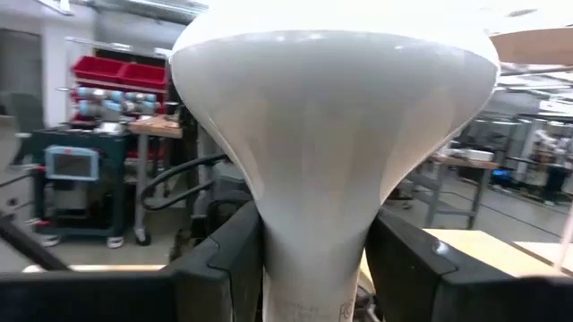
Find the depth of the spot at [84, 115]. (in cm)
About 213.0 centimeters.
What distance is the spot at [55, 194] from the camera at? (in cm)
About 206.1 centimeters.
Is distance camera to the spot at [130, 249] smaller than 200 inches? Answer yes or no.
Yes.
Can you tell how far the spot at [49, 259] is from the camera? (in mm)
About 491 millimeters.
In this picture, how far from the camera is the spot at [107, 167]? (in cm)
About 208.4 centimeters.
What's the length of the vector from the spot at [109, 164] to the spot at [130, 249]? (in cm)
About 64.6 centimeters.
